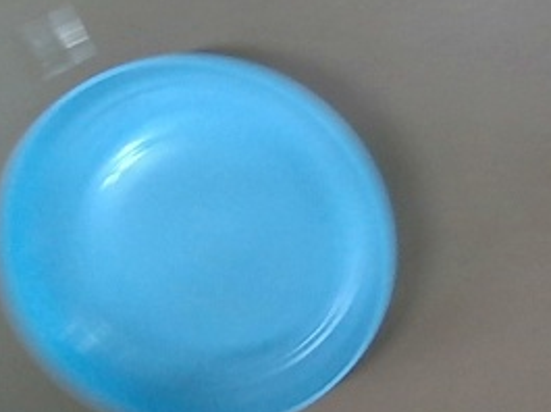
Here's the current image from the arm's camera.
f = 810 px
the depth at the spot at pixel (x=344, y=304)? I need it in metres. Roughly is fine. Just the number.
Answer: 0.43
Depth estimate for the spot at pixel (x=146, y=84), please. I need it in metres. Roughly is fine. Just the number.
Answer: 0.41
Could you tell me how far apart the spot at pixel (x=466, y=292) and the spot at pixel (x=190, y=229) really are? I need it in metres. Roughly is fine. Just the number.
Answer: 0.15
Depth to the spot at pixel (x=539, y=246), please. I need it in metres. Roughly is fine. Just the number.
Answer: 0.42
